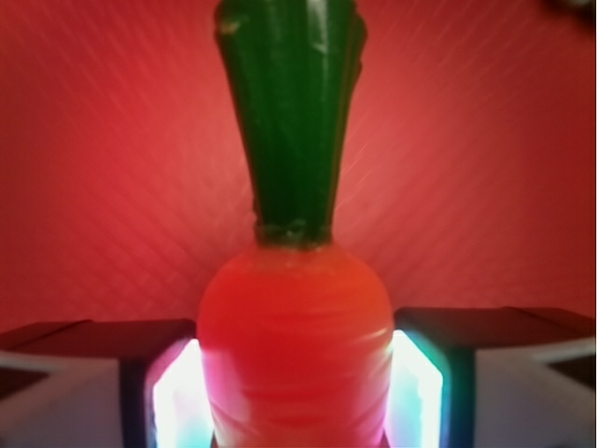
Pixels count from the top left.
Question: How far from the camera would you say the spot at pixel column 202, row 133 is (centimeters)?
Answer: 12.2

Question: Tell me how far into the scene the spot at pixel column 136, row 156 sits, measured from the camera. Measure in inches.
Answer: 4.8

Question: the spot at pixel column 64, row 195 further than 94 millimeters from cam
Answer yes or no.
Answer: yes

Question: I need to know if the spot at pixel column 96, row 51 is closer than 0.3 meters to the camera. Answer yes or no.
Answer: yes

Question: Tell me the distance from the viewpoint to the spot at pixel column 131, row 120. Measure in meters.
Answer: 0.120

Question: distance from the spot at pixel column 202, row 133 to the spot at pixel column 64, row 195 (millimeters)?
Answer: 62

